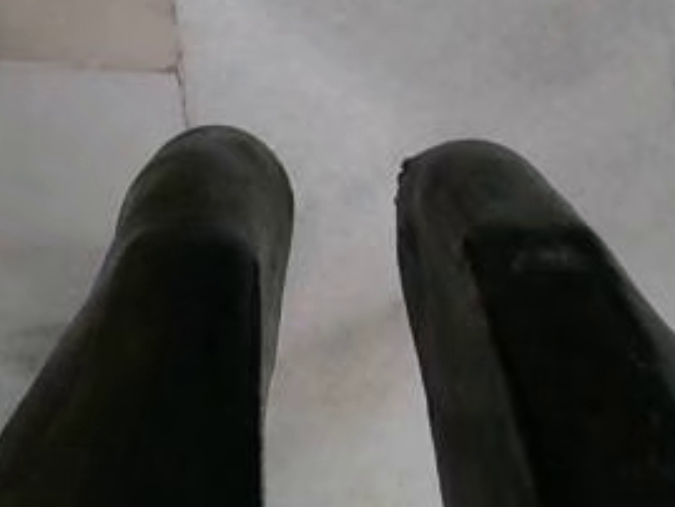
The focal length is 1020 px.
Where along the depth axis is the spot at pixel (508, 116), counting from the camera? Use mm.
661 millimeters
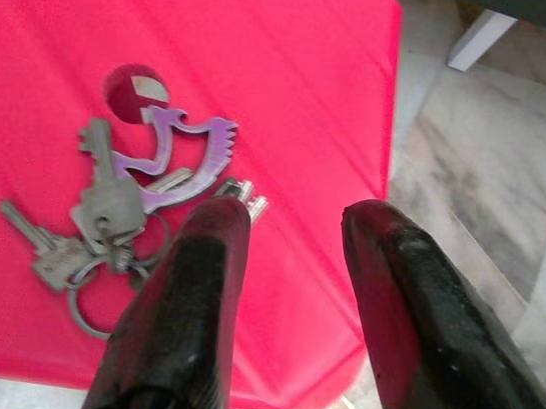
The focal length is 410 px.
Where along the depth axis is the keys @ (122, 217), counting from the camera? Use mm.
167 millimeters
